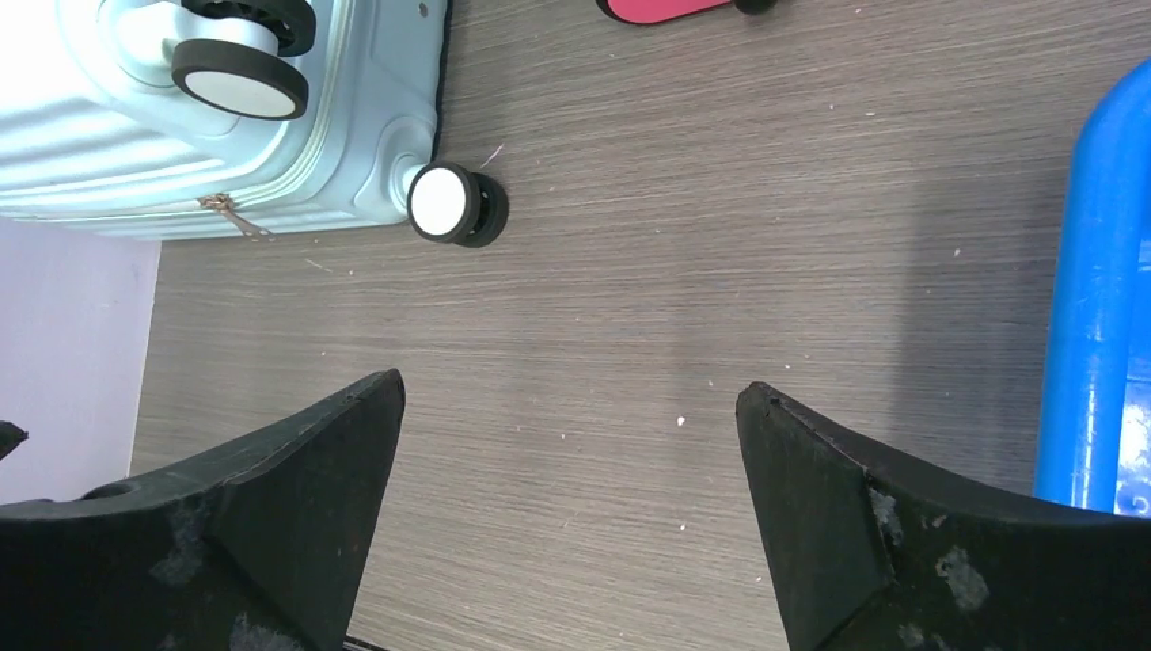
**Question:** A cursor meant for the twin caster wheel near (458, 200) was placed on the luggage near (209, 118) by mistake. Which direction, as seen in this photo, corrects it: right or left?
**Answer:** right

**Question:** Mirror the photo across its vertical centre line. From the twin caster wheel, which way is the luggage now, left or right?
**Answer:** right

